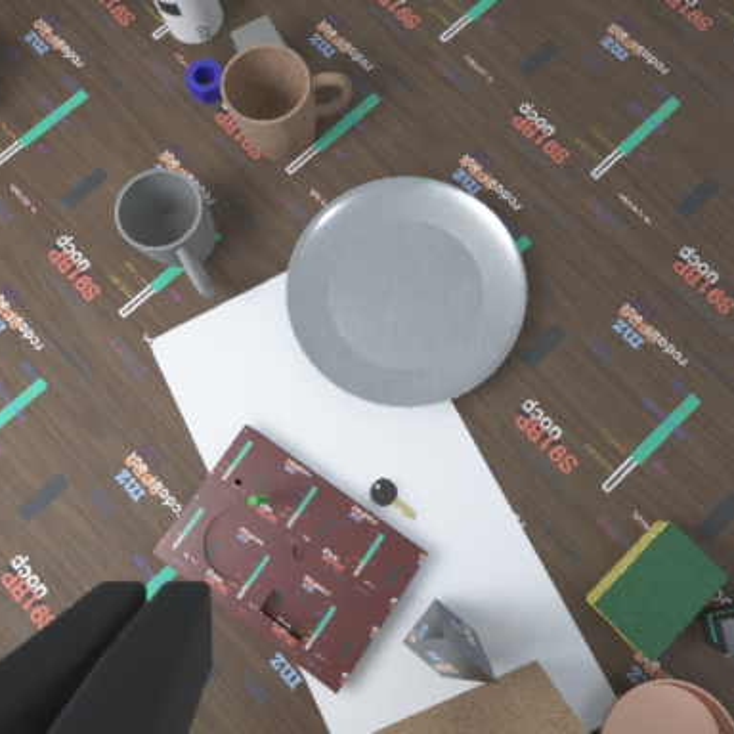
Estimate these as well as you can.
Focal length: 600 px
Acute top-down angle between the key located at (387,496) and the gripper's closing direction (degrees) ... 31
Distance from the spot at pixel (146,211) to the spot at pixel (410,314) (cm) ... 24.4
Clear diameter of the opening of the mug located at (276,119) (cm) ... 6.7
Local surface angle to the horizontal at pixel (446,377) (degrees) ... 20
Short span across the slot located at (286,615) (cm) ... 1.9
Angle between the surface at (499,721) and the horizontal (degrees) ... 90
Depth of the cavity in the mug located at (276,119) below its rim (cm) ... 6.5
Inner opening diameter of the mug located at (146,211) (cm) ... 6.4
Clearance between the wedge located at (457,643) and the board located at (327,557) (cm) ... 2.1
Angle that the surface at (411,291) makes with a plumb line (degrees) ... 90
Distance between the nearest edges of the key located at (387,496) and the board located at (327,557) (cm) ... 0.8
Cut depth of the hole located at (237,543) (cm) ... 0.4
